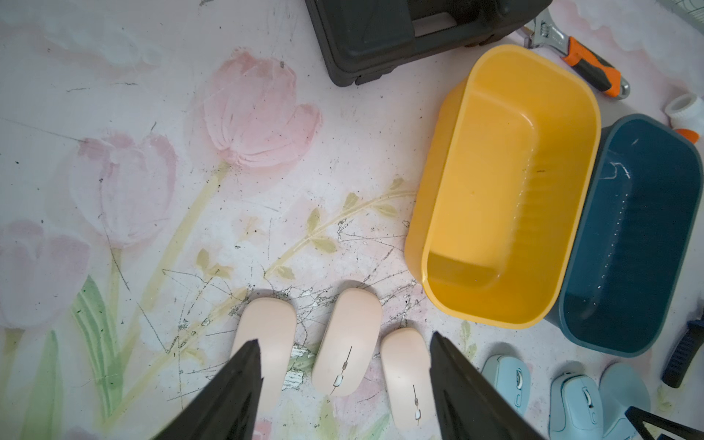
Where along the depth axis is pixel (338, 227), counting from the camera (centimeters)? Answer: Roughly 26.9 cm from the viewpoint.
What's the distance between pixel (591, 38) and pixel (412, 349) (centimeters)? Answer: Just about 44.1 cm.
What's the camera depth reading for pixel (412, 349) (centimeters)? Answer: 27.8 cm.
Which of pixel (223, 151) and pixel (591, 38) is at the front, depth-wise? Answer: pixel (223, 151)
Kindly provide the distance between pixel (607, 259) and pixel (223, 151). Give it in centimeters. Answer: Estimated: 50.7 cm.
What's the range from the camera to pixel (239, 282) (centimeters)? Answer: Looks like 25.1 cm.
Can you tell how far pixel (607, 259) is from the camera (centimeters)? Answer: Roughly 34.2 cm from the viewpoint.
